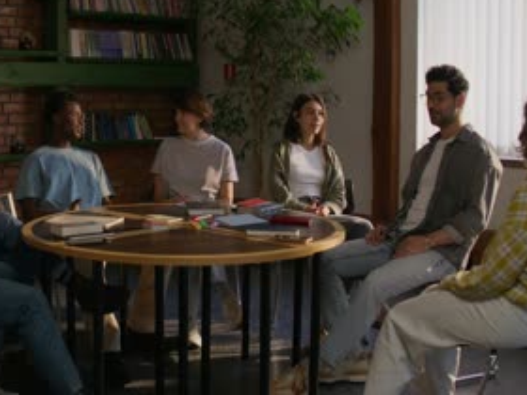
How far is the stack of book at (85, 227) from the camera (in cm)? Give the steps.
Opposite edges: (47, 228), (124, 217)
True size ≈ 27.7 cm
Apparent size = sqrt((124 - 47)^2 + (228 - 217)^2) = 78 px
Focal length ≈ 920 px
Distance from the camera = focal length * true size / apparent size = 920 * 27.7 / 78 = 326.7 cm
